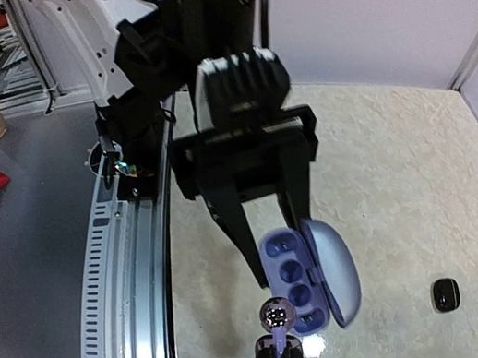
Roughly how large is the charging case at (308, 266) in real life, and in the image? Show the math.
Actual size ≈ 5.4 cm
Endpoints: (297, 232), (328, 323)
Apparent size = √((328 - 297)² + (323 - 232)²) = 96 px
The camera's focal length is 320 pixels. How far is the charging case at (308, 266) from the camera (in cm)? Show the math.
Depth = focal length · actual size / apparent size = 320 · 5.4 / 96 = 18.0 cm
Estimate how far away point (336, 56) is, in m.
0.655
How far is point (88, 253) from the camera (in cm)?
42.4
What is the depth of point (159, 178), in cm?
49.8
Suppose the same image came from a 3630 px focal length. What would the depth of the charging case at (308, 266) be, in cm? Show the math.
Depth = focal length · actual size / apparent size = 3630 · 5.4 / 96 = 204.2 cm
